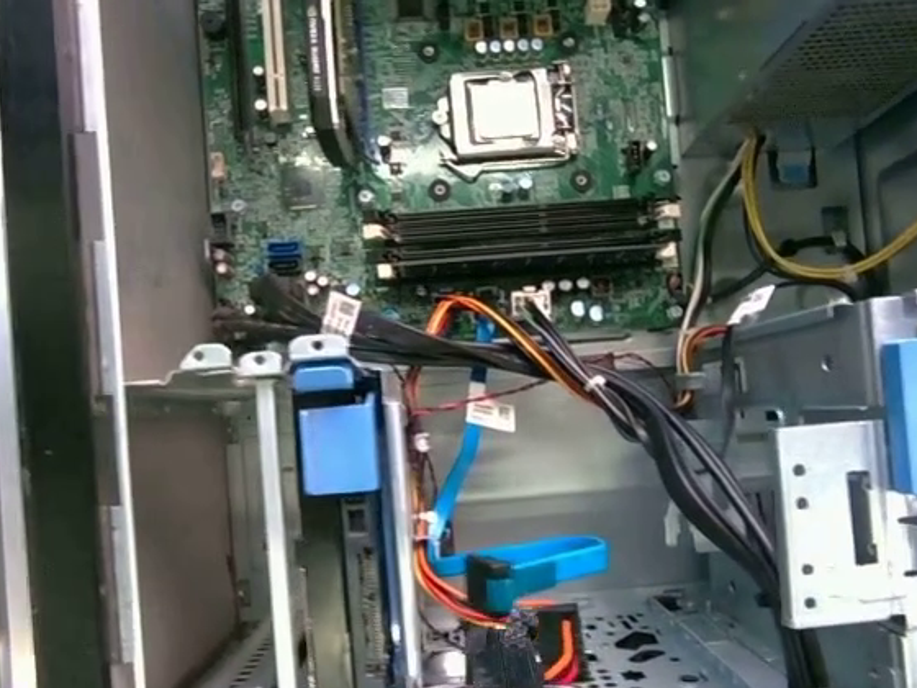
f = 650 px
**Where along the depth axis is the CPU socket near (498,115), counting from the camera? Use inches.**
13.2 in or so.

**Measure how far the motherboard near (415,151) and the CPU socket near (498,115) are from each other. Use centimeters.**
~4.7 cm

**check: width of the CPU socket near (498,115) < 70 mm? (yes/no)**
yes

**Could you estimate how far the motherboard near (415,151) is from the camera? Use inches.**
13.3 in or so.

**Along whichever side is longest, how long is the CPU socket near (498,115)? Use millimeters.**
71 mm.

